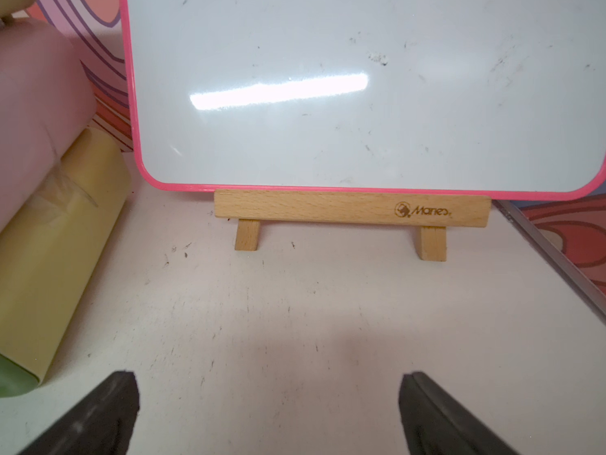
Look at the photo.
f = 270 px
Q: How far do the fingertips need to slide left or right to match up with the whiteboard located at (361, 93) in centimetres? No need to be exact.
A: right 6
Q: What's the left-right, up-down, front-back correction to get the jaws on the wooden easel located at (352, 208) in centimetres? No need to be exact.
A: right 6, up 1, forward 13
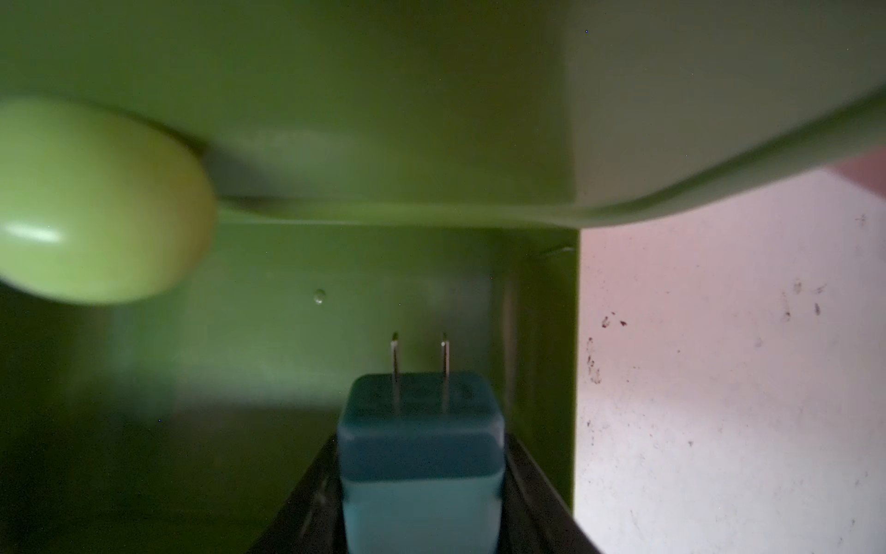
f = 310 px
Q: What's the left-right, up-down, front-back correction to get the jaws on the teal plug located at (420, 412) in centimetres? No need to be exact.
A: left 0, up 3, back 1
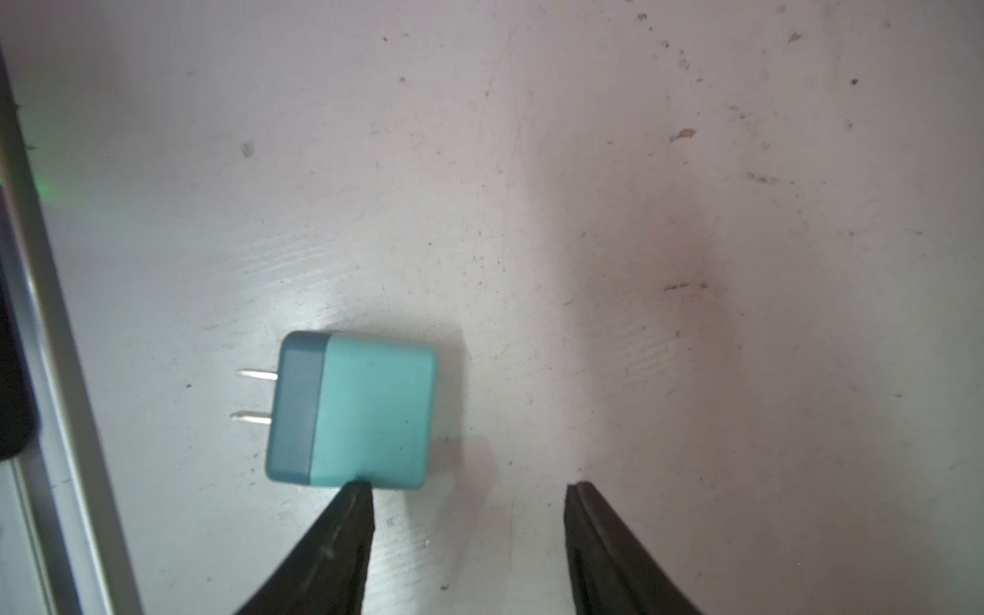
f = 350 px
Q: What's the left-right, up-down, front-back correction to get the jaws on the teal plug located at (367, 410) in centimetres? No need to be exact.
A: left 3, up 2, forward 1
